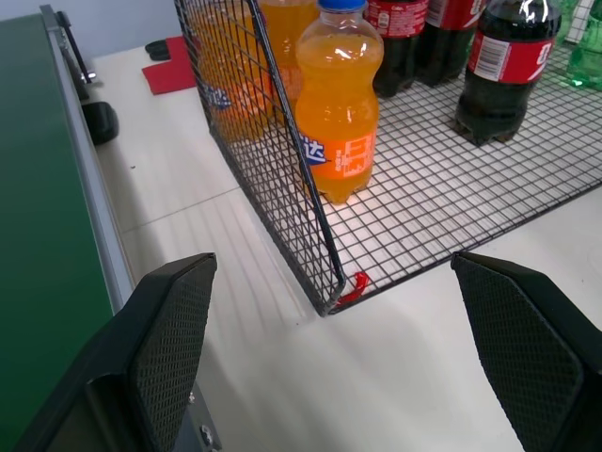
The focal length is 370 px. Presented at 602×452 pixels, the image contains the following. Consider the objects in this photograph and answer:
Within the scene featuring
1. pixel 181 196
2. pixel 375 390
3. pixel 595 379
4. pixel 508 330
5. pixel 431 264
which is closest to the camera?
pixel 595 379

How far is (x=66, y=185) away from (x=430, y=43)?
0.363 metres

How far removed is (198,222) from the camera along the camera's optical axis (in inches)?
12.08

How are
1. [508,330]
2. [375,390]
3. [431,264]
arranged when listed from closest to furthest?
[508,330]
[375,390]
[431,264]

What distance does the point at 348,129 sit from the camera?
251 millimetres

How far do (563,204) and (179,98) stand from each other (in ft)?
1.346

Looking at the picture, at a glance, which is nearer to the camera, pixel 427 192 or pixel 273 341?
pixel 273 341

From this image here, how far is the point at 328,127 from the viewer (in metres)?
0.250

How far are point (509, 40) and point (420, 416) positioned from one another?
10.72 inches

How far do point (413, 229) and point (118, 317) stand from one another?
0.818ft

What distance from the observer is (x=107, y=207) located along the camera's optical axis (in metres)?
0.214

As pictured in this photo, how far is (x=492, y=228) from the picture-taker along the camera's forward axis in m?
0.281

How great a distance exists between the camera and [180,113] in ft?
1.369

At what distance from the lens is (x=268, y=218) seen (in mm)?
296

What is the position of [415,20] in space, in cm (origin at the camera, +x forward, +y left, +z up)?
(33.9, -10.6, 19.4)

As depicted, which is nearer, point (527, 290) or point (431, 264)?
point (527, 290)

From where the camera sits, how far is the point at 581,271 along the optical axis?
9.92 inches

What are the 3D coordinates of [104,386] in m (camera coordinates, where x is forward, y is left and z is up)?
(0.057, 0.030, -0.025)

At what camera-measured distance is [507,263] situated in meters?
0.087

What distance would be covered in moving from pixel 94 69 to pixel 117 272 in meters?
0.452

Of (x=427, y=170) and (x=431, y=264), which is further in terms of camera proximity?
(x=427, y=170)

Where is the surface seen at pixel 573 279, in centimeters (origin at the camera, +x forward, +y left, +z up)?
(24.9, -18.6, -3.4)

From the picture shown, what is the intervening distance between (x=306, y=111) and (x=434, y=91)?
22.8 cm
